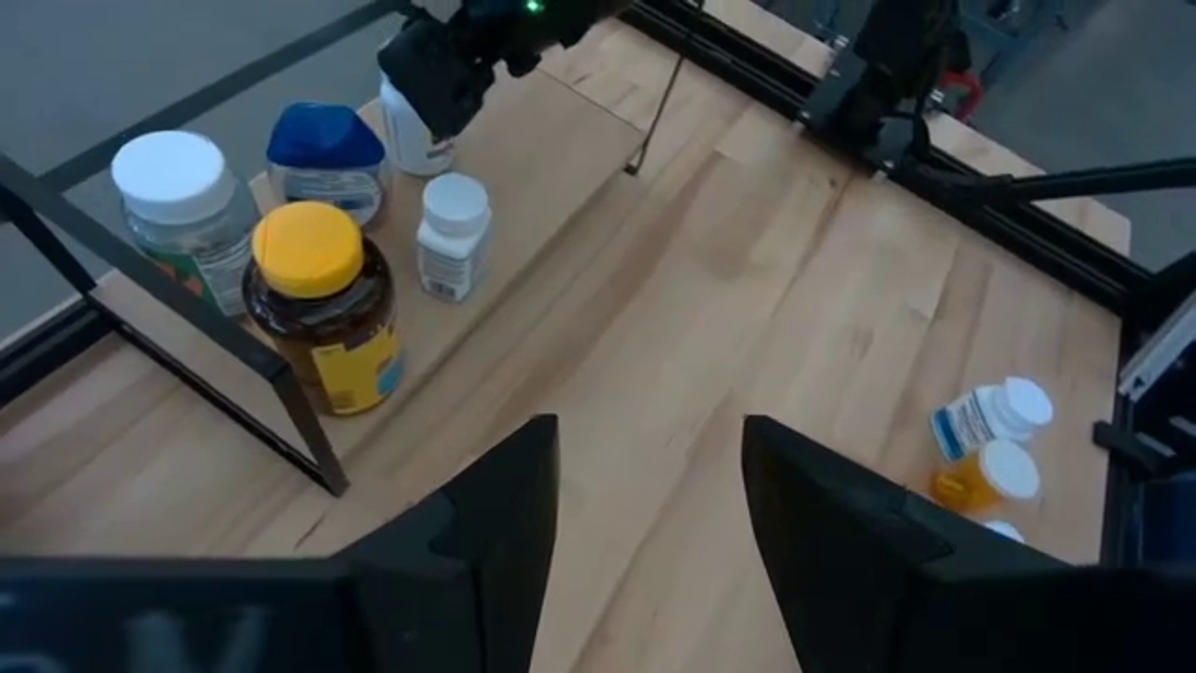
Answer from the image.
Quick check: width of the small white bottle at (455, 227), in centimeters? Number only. 4.3
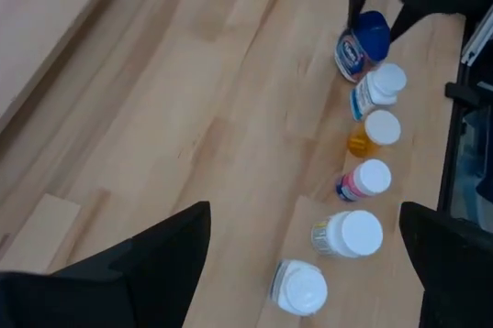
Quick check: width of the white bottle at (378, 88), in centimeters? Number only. 4.6
